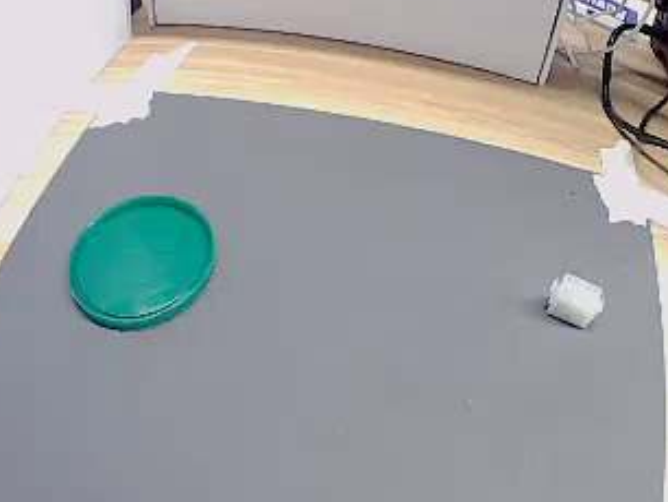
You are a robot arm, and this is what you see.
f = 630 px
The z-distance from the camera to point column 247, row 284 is 12.7 inches.
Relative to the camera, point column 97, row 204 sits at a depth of 14.0 inches.
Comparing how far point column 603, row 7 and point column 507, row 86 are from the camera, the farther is point column 603, row 7.
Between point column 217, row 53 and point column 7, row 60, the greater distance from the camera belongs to point column 217, row 53.
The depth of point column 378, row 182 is 14.7 inches.
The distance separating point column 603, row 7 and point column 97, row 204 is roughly 21.9 inches.
